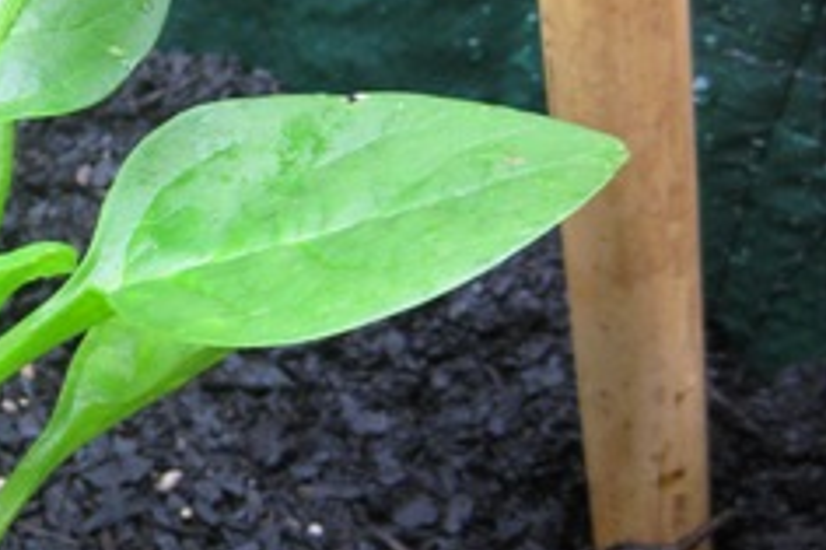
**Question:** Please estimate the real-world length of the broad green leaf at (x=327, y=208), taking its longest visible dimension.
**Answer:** 8.3 cm

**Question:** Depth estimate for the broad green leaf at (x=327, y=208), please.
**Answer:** 51.5 cm

